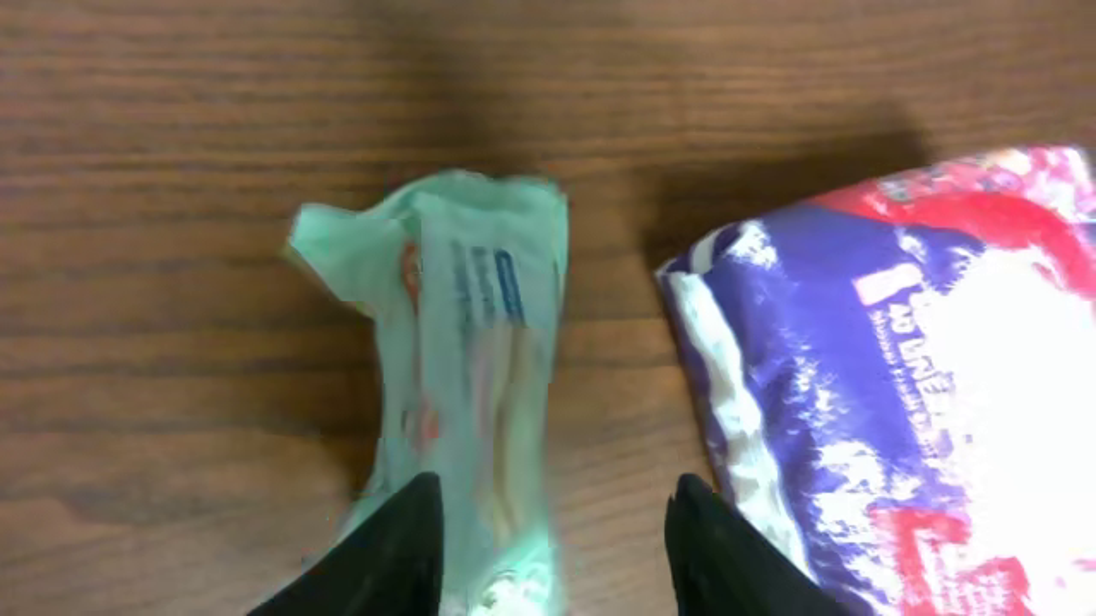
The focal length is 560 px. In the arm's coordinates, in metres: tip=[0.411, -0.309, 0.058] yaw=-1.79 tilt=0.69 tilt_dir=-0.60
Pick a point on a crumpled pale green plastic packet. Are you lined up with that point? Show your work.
Crumpled pale green plastic packet: at (464, 325)
Spot straight below the gripper: (518, 489)
Error right in the image ≈ -0.012 m
Error up in the image ≈ 0.033 m
Image right, in the arm's axes = (cos(yaw), sin(yaw)) = (cos(-1.79), sin(-1.79)) = (-0.217, -0.976)
Image up, in the arm's axes = (-sin(yaw), cos(yaw)) = (0.976, -0.217)
Move = error right × image right + error up × image up = -0.012 × (-0.217, -0.976) + 0.033 × (0.976, -0.217) = (0.035, 0.005) m
New position = tip + move = (0.411, -0.309) + (0.035, 0.005) = (0.446, -0.304) m
Length of the move = √(0.035² + 0.005²) = 0.035 m
Lined up (within 0.02 m)? 0.035 ≥ 0.02, so no
